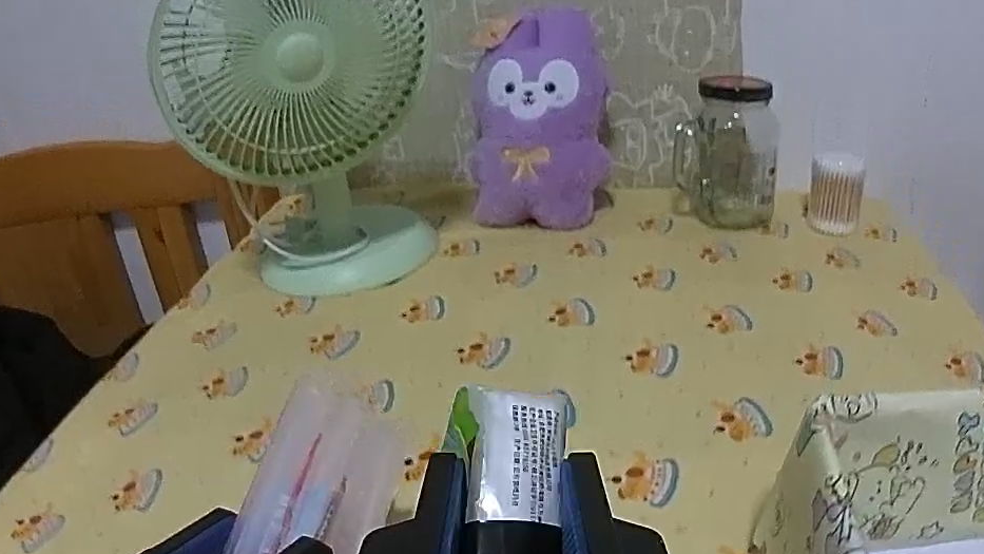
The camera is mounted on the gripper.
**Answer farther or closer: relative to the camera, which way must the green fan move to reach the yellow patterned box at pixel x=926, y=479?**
Closer.

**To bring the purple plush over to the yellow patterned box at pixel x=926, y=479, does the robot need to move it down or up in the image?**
Down.

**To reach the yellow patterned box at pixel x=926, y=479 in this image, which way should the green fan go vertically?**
Down.

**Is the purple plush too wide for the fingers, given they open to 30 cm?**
No.

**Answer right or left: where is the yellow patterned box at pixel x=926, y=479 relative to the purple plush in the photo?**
Right.

